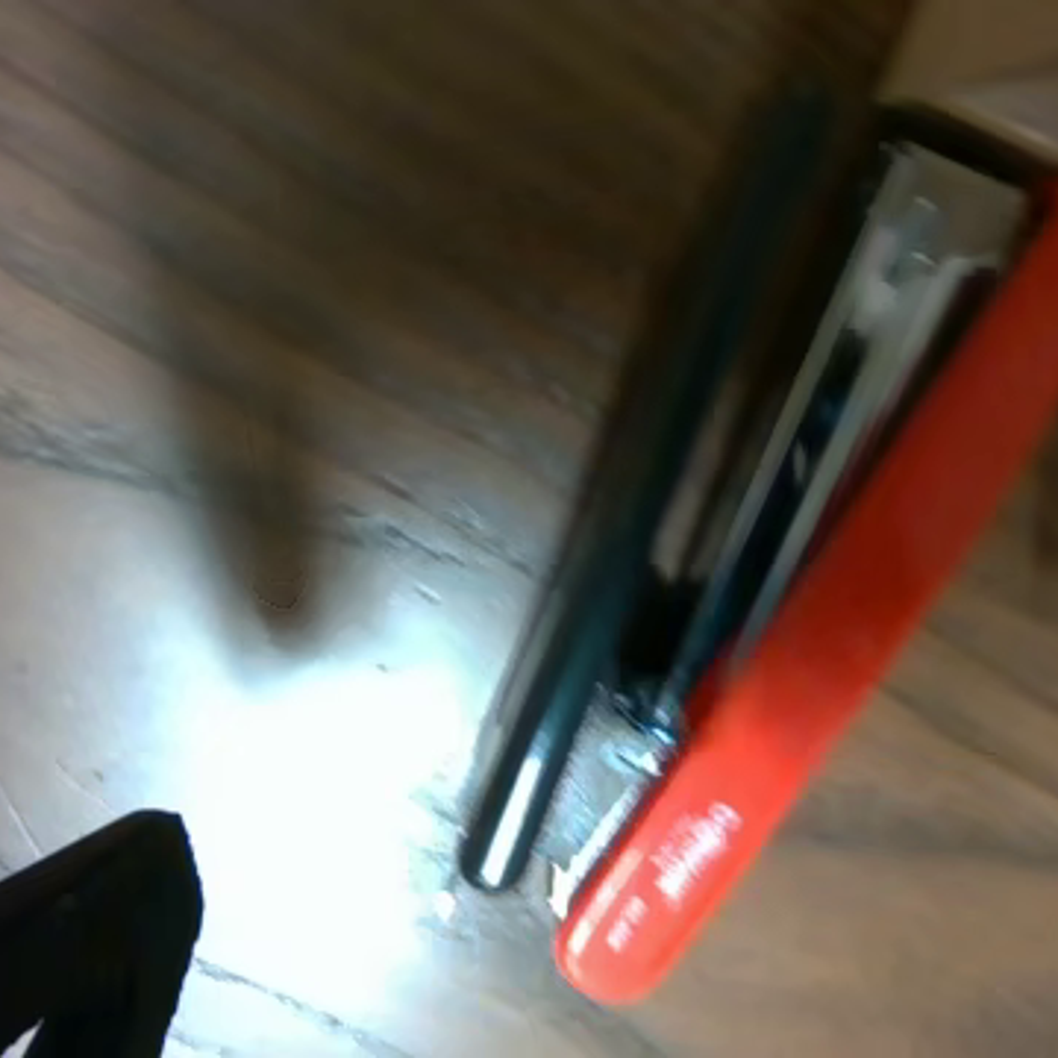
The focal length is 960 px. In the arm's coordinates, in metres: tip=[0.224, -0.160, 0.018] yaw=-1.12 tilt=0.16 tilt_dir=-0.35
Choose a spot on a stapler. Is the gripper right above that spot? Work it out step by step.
Stapler: at (727, 650)
Spot straight below the gripper: (609, 808)
Gap right in the picture ≈ 0.012 m
Gap up in the picture ≈ 0.018 m
Picture right, in the arm's axes = (cos(yaw), sin(yaw)) = (cos(-1.12), sin(-1.12)) = (0.436, -0.900)
Picture up, in the arm's axes = (-sin(yaw), cos(yaw)) = (0.900, 0.436)
Move = gap right × picture right + gap up × picture up = 0.012 × (0.436, -0.900) + 0.018 × (0.900, 0.436) = (0.021, -0.003) m
New position = tip + move = (0.224, -0.160) + (0.021, -0.003) = (0.245, -0.163) m
Distance to move = √(0.021² + (-0.003)²) = 0.021 m
Lined up (within 0.02 m)? 0.021 ≥ 0.02, so no
